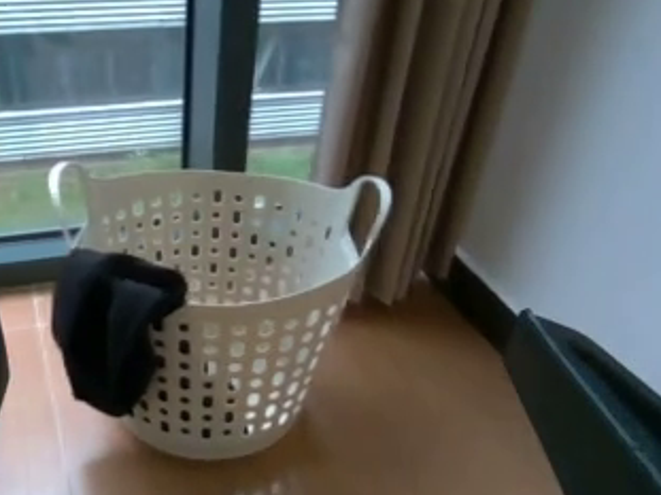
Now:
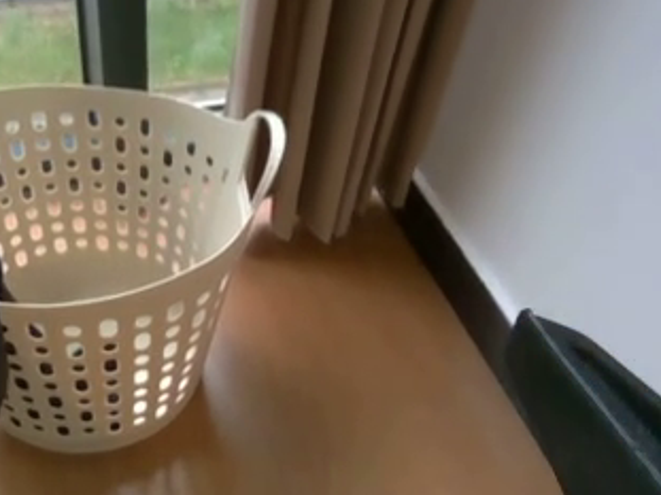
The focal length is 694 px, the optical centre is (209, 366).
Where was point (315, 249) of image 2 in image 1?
[381, 310]
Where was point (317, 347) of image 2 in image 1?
[393, 384]
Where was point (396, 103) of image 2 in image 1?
[442, 190]
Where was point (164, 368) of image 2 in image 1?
[294, 373]
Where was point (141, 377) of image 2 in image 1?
[278, 379]
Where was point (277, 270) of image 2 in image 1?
[351, 327]
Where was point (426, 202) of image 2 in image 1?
[468, 269]
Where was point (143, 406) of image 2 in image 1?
[272, 411]
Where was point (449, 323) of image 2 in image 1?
[499, 367]
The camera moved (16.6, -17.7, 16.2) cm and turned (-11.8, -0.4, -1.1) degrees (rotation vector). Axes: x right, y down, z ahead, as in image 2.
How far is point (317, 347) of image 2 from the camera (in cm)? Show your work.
In image 1: (393, 384)
Lens distortion: small
With the camera's turn undone = (393, 384) rotated by (11.8, 0.4, 1.1) degrees = (402, 243)
Shift in y = 243 - 347 = -104 px
Pixels from centre = 243 - 366 = -123 px
Depth = (focal length × move down - pixels from centre × move ahead) / shift = (694 × (-17.7) - (-123) × 16.2) / (-104) = (-12283.8 - (-1992.6)) / (-104) = -10291.2 / (-104) = 99.0 cm
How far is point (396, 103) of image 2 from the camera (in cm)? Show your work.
In image 1: (442, 190)
Lens distortion: small
With the camera's turn undone = (442, 190) rotated by (11.8, 0.4, 1.1) degrees = (471, 32)
Shift in x = 471 - 396 = 75 px
Pixels from centre = 471 - 209 = 262 px
Depth = (focal length × move right - pixels from centre × move ahead) / shift = (694 × 16.6 - 262 × 16.2) / 75 = (11520.4 - 4244.4) / 75 = 7276 / 75 = 97.0 cm
